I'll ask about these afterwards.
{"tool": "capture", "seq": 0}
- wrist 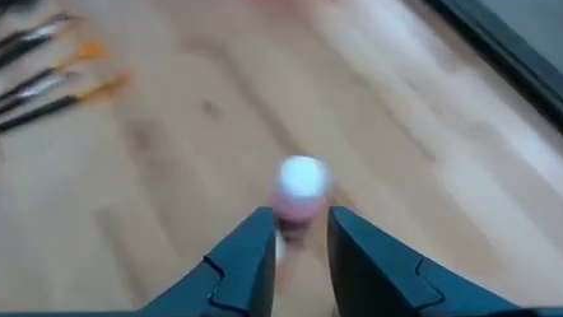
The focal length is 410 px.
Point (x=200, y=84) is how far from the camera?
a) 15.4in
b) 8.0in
a
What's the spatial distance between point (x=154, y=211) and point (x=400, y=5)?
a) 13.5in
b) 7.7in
a
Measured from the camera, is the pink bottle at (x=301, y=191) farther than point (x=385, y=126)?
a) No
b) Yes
a
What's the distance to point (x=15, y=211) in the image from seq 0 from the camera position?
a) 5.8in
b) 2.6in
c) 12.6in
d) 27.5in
c
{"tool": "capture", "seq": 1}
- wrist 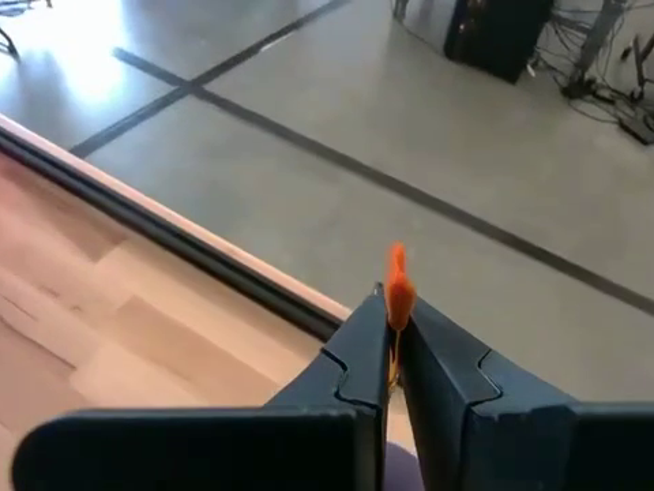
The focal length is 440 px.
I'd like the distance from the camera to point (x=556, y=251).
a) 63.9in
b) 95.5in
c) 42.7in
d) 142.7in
a
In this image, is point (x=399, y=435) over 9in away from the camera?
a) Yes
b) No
a
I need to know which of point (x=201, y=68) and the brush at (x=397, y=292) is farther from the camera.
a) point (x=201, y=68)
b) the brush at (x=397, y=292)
a
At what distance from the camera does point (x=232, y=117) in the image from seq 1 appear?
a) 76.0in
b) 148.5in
a
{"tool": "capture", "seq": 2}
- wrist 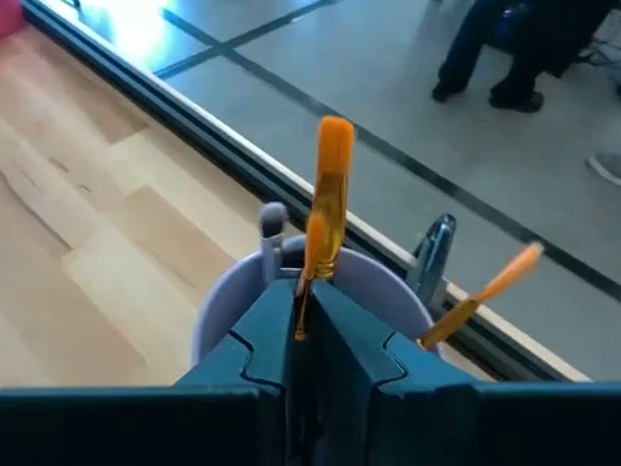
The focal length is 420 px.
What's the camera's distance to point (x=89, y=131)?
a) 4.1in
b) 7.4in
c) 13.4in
c
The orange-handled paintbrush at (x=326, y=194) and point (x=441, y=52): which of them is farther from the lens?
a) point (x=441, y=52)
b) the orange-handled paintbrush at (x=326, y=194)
a
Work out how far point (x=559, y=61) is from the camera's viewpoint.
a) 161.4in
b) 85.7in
b
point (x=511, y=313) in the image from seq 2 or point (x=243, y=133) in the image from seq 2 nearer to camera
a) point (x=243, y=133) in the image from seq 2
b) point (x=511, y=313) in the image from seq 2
b
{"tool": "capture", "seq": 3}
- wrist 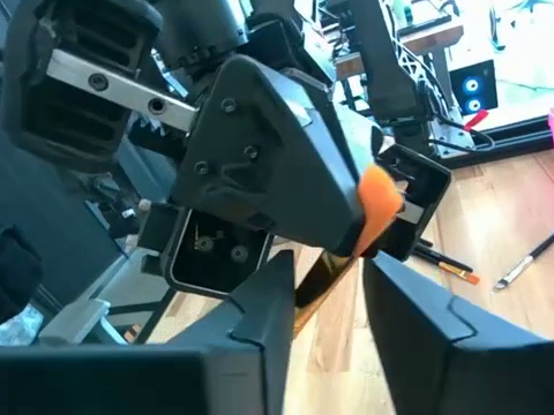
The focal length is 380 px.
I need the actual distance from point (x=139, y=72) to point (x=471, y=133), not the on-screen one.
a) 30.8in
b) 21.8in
b
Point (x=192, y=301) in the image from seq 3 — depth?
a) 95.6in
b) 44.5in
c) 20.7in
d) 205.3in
c
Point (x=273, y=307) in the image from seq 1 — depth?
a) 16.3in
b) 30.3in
a
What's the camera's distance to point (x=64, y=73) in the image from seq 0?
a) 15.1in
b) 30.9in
a
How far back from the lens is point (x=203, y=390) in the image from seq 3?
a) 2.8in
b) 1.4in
b
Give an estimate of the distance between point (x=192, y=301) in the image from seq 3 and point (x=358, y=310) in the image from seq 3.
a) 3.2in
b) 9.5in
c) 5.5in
b
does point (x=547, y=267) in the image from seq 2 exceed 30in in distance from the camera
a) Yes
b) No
a
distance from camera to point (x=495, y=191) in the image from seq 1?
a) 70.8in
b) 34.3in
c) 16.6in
a
